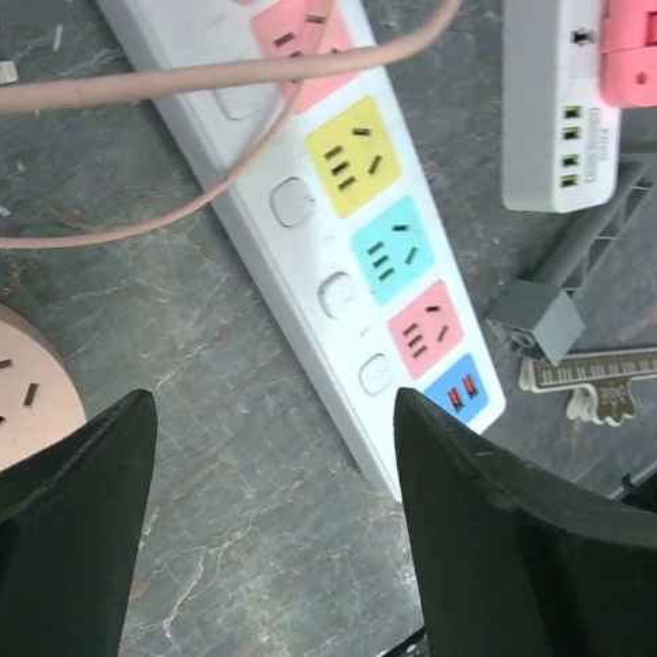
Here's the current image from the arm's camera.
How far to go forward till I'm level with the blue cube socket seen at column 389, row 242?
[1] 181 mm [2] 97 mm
2
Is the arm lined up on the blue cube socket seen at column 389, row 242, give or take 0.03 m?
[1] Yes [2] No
2
